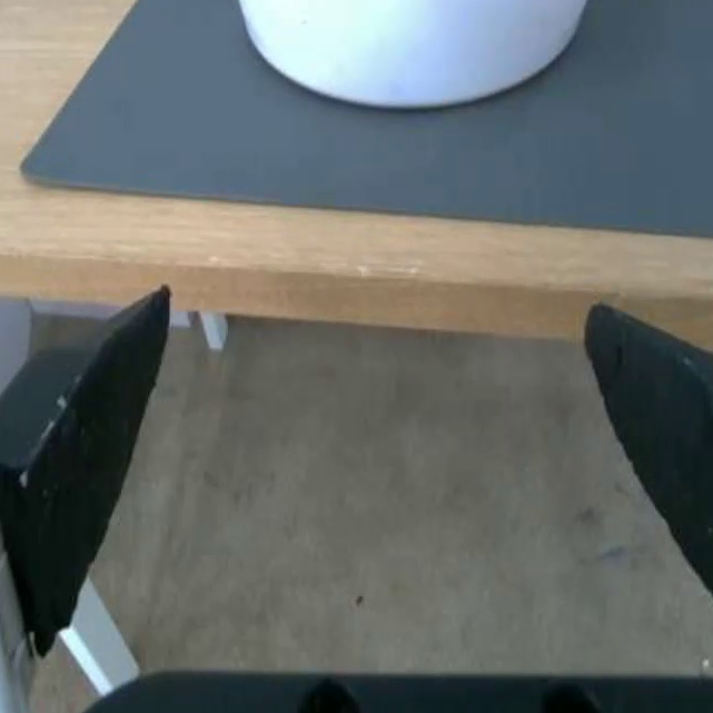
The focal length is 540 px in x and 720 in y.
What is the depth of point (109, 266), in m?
0.220
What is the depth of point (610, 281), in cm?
19.5
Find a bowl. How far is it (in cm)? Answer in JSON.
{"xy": [413, 11], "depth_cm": 21.8}
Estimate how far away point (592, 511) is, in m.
0.939
